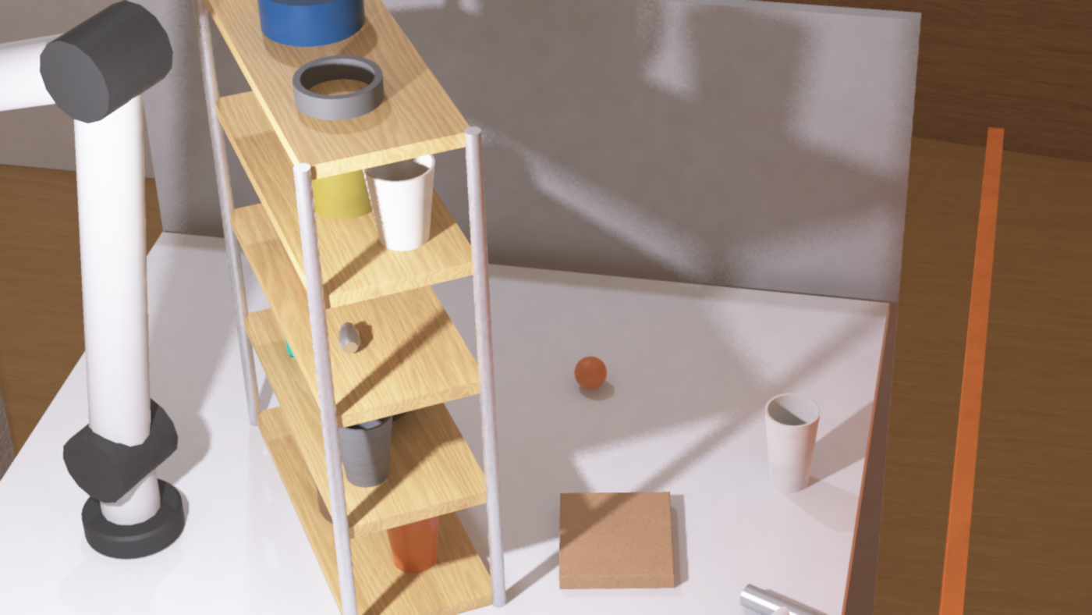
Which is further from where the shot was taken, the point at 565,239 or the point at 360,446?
the point at 565,239

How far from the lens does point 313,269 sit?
7.068 feet

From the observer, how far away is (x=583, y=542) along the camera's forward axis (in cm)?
255.6

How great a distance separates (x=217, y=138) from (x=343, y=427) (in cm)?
44.8

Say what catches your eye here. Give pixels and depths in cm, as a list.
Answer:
- cup (402, 201): 220.6 cm

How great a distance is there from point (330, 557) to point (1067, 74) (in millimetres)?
2827

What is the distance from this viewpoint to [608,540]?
8.392ft

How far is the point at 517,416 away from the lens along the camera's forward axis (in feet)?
9.157

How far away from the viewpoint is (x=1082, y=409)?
422.3 centimetres

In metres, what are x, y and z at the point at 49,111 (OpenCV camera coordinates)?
(-1.137, -0.449, 4.972)

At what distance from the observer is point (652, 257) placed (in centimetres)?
304.8

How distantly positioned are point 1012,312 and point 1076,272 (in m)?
0.212

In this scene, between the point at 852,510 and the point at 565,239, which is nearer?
the point at 852,510

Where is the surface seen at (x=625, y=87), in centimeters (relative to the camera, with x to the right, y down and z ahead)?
(10.7, -29.4, 289.9)

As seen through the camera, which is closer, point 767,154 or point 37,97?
point 37,97

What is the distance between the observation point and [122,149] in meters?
2.250

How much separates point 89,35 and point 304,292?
0.430m

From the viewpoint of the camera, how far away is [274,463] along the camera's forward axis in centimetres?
272.2
